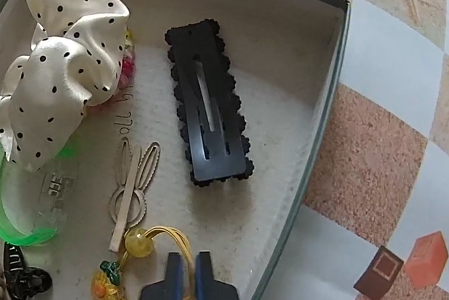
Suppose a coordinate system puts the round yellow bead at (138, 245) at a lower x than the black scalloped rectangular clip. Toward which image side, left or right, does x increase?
right
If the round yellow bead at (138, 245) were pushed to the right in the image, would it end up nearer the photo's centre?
yes
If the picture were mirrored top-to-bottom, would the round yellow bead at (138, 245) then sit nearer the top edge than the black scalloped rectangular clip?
yes
